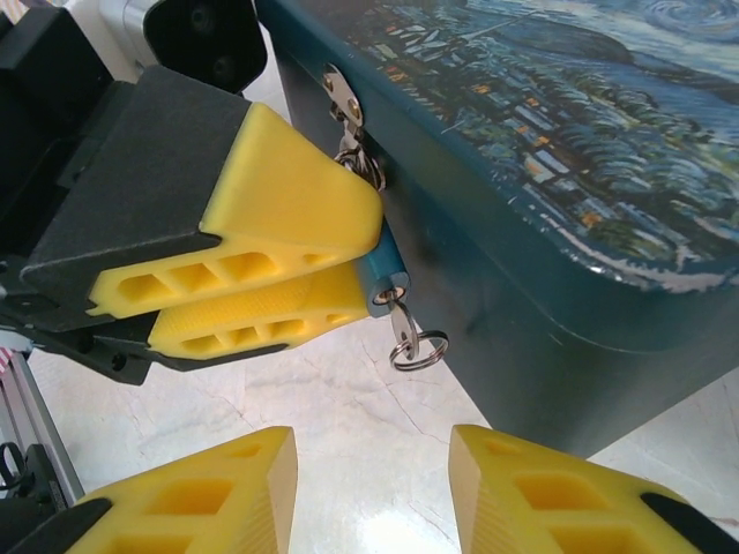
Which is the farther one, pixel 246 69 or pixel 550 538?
pixel 246 69

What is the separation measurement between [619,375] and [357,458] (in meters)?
0.17

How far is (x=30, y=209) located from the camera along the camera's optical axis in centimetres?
10.3

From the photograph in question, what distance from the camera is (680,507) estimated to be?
60 millimetres

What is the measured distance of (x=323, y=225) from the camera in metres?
0.10

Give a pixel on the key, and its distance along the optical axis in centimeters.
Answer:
[404, 322], 11.1 centimeters

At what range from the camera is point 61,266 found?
0.09m

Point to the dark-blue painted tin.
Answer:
(554, 173)

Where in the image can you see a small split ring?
[418, 347]

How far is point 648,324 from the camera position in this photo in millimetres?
63

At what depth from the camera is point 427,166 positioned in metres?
0.09

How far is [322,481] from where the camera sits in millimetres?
236

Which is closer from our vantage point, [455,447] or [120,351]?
[455,447]

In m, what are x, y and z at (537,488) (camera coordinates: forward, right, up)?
(0.071, 0.027, -0.033)

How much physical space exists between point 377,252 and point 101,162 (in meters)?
0.06

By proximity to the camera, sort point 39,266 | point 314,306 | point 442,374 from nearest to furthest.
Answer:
1. point 39,266
2. point 314,306
3. point 442,374

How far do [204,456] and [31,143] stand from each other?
0.278 feet

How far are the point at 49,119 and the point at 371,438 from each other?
185 mm

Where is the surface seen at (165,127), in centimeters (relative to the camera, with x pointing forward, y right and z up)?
(10.1, -4.5, 3.4)

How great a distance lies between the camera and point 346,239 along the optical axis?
10.0 cm
